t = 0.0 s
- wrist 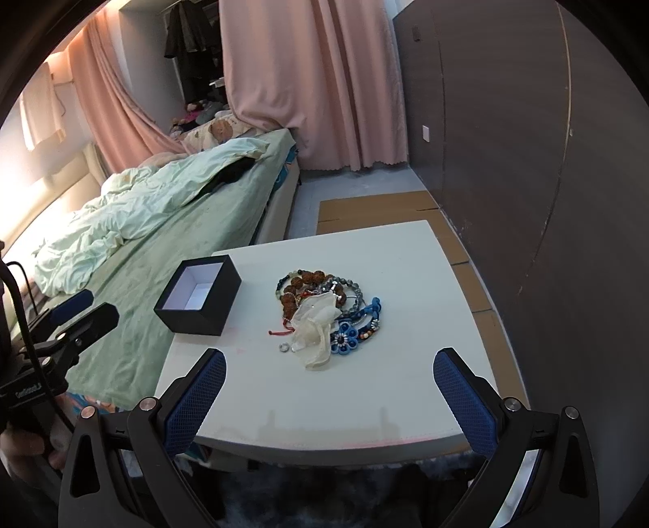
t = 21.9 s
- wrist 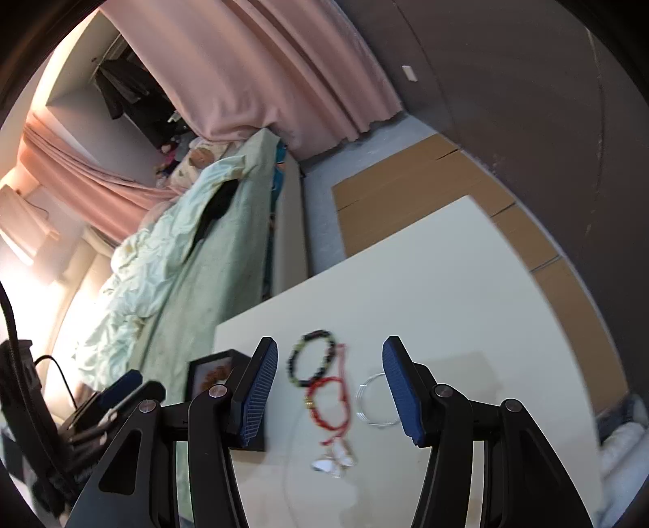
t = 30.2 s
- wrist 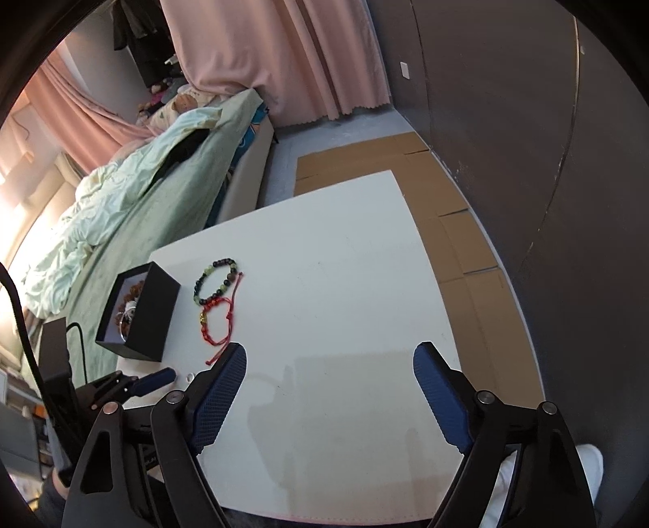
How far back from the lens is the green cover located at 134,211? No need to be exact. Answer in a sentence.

The picture puts the green cover located at 134,211 at a depth of 0.6 m.

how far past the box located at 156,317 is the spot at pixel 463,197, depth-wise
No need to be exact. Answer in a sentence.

From the viewpoint, the spot at pixel 463,197 is farther than the box located at 156,317 by approximately 0.5 m.

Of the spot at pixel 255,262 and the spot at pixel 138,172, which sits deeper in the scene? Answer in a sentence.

Between the spot at pixel 255,262 and the spot at pixel 138,172, the object deeper in the scene is the spot at pixel 138,172.

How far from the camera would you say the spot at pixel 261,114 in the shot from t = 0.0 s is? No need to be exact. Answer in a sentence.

The spot at pixel 261,114 in the shot from t = 0.0 s has a depth from the camera of 1.3 m.

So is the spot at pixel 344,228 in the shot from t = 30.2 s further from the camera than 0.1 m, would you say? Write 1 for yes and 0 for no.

1

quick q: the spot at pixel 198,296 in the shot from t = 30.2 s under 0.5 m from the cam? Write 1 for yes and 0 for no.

1

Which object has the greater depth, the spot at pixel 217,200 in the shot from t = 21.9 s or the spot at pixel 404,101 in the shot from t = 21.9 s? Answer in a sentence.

Seen from the camera, of the spot at pixel 217,200 in the shot from t = 21.9 s and the spot at pixel 404,101 in the shot from t = 21.9 s the further one is the spot at pixel 404,101 in the shot from t = 21.9 s.

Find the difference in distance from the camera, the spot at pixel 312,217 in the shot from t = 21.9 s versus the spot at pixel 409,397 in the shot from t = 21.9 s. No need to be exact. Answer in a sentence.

Along the depth axis, the spot at pixel 312,217 in the shot from t = 21.9 s lies beyond the spot at pixel 409,397 in the shot from t = 21.9 s by 1.2 m.

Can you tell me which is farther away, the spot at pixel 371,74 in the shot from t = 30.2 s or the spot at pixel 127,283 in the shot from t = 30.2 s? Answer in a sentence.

Of the spot at pixel 371,74 in the shot from t = 30.2 s and the spot at pixel 127,283 in the shot from t = 30.2 s, the one farther from the camera is the spot at pixel 371,74 in the shot from t = 30.2 s.

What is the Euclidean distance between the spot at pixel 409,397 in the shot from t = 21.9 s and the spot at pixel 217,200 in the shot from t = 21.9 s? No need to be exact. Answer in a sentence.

The estimated distance from the spot at pixel 217,200 in the shot from t = 21.9 s to the spot at pixel 409,397 in the shot from t = 21.9 s is 0.8 m.

